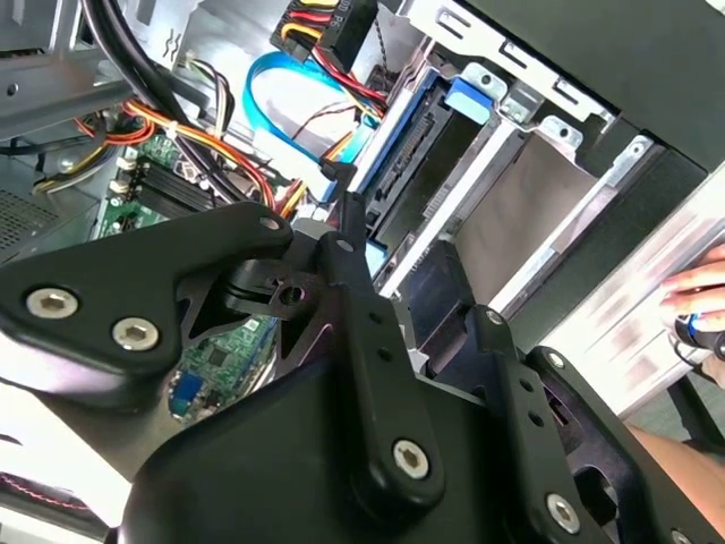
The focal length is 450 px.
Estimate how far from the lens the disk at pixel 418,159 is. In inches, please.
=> ~7.1 inches
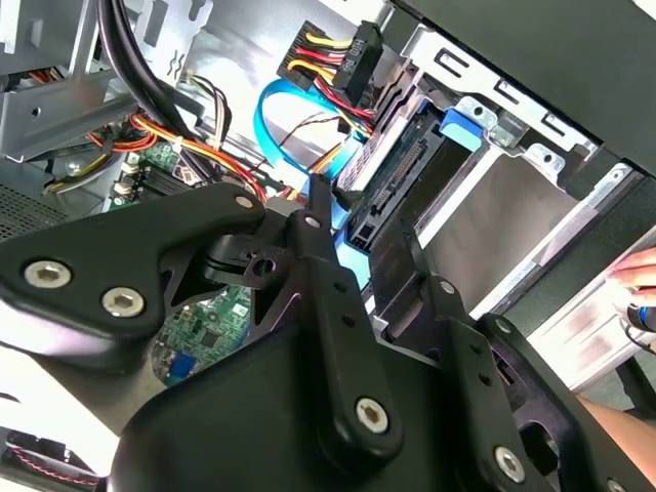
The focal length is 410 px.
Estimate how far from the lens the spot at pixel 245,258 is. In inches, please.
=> ~4.2 inches
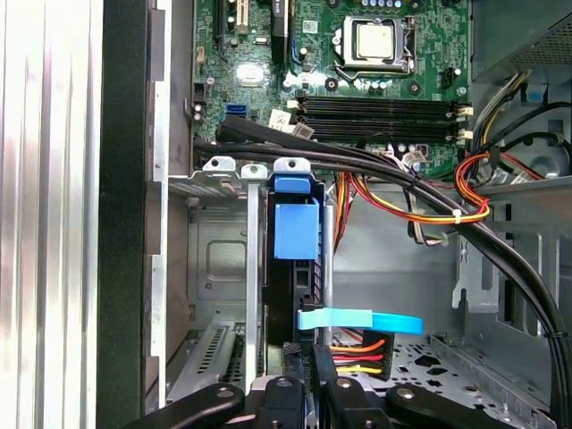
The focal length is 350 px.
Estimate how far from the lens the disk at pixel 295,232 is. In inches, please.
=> ~6.6 inches
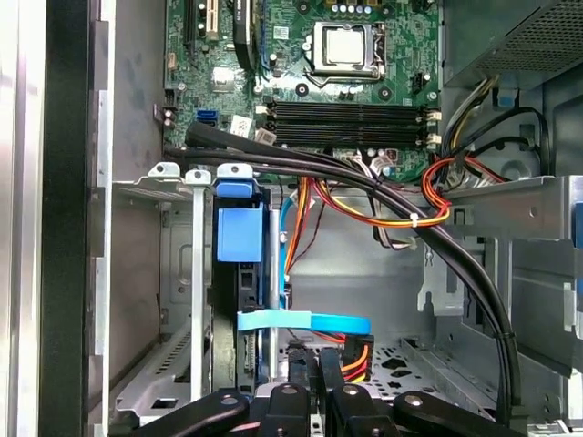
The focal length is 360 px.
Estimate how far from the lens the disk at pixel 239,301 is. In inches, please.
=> ~7.1 inches
